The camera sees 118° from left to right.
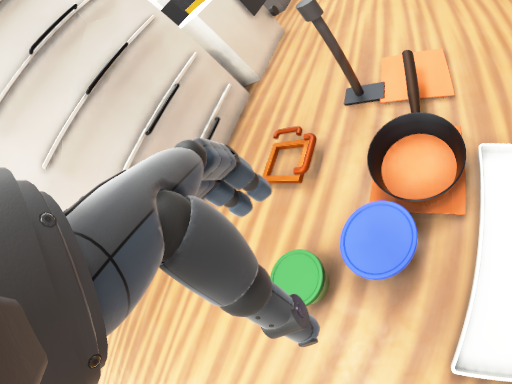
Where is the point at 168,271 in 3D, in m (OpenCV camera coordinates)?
(-0.027, 0.025, 0.072)

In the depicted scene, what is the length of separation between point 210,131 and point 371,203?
435 millimetres

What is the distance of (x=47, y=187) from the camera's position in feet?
1.20

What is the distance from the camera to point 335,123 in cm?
47.4

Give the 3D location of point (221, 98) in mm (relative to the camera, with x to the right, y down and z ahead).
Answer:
(-97, -262, 663)

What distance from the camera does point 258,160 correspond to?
57.6 cm

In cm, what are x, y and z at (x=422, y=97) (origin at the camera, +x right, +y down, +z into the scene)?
(29.9, -17.0, 35.7)

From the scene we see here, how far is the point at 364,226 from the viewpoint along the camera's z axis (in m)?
0.29

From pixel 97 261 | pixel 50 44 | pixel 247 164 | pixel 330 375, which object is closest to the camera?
pixel 97 261

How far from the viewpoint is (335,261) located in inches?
13.78

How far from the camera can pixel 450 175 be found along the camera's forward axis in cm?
27.9

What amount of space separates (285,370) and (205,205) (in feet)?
1.17

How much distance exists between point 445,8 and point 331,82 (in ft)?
1.35

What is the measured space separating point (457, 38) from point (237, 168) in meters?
0.59

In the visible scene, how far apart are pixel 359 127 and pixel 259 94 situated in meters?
0.39

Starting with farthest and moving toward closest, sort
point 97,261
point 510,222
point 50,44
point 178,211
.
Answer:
point 50,44, point 510,222, point 178,211, point 97,261

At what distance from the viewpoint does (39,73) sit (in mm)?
327

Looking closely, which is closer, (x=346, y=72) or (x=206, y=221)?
(x=206, y=221)

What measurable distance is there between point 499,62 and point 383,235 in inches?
16.91

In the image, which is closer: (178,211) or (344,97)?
(178,211)

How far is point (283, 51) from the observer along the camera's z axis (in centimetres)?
77.3

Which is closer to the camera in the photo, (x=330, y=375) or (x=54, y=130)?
(x=330, y=375)

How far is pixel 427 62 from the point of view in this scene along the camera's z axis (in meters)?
0.37
